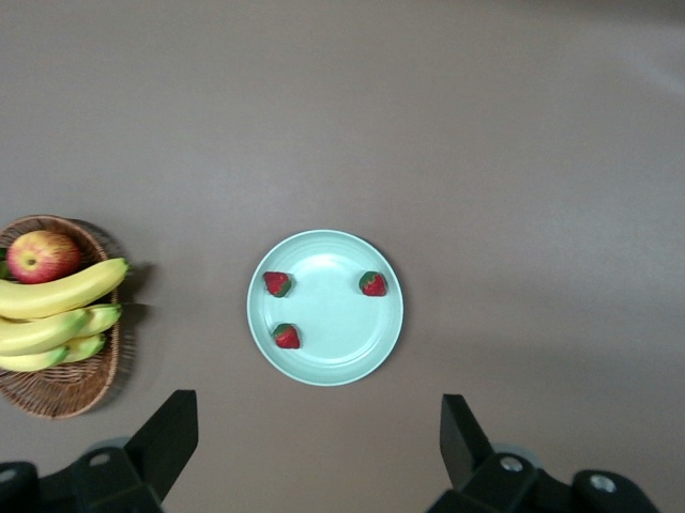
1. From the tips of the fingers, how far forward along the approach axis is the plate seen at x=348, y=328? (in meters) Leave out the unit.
0.370
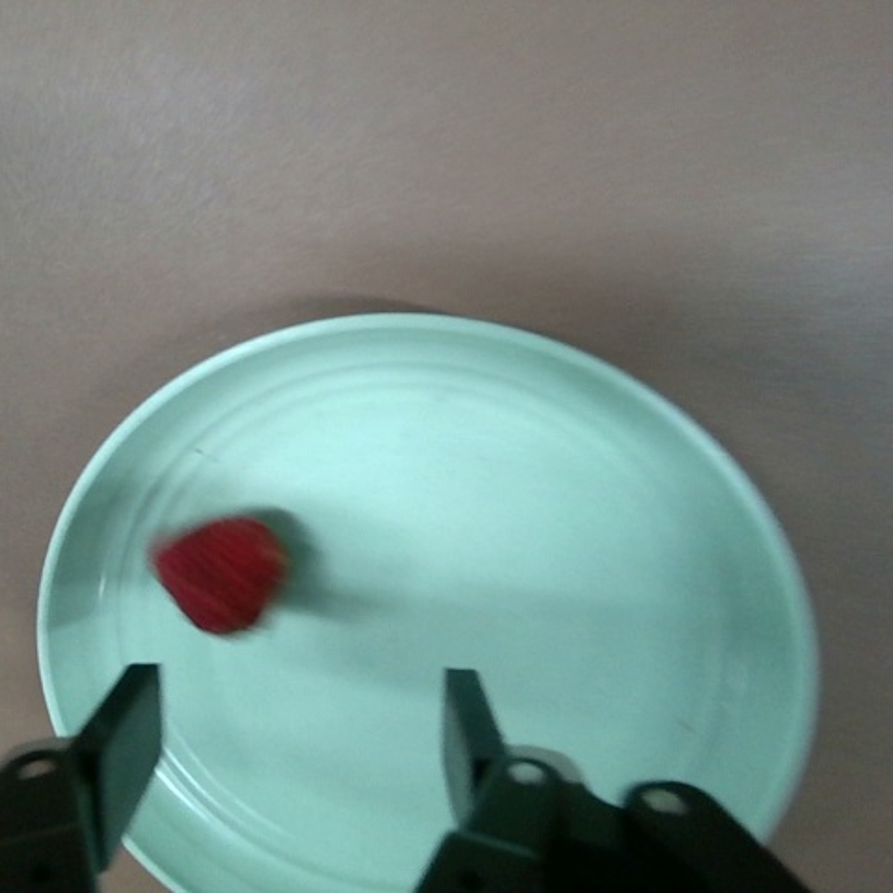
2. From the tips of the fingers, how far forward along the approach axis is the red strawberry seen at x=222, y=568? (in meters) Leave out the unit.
0.018
